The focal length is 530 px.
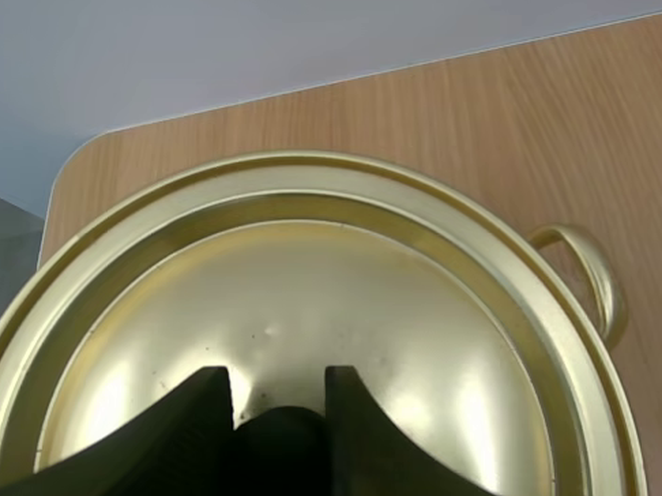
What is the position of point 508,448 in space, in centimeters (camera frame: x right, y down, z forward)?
(4.4, 5.0, 13.0)

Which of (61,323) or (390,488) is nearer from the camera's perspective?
(390,488)

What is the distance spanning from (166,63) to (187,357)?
24.4 cm

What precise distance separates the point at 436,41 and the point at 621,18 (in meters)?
0.108

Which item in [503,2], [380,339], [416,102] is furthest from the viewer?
[416,102]

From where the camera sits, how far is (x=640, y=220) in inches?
10.46

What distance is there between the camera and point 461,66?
1.085 feet

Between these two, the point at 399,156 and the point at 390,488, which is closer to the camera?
the point at 390,488

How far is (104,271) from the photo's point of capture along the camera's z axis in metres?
0.149

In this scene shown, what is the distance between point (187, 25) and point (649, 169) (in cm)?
26.5

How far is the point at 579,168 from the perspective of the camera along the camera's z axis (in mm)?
285

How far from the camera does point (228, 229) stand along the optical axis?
0.157 m

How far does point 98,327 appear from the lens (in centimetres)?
15.2

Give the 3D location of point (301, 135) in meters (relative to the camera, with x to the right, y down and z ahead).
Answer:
(-0.019, -0.073, 0.345)

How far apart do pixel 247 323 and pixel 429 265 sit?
53mm

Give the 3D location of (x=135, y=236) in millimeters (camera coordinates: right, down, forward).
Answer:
(-55, -3, 151)

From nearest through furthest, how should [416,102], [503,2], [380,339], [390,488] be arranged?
[390,488]
[380,339]
[503,2]
[416,102]

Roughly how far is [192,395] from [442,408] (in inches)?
2.58

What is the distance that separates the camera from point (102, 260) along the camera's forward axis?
0.149m

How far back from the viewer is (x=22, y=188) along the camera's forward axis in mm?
470

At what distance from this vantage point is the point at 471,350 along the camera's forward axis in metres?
0.138

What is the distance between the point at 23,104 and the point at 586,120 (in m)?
0.362

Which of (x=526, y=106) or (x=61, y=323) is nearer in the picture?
(x=61, y=323)
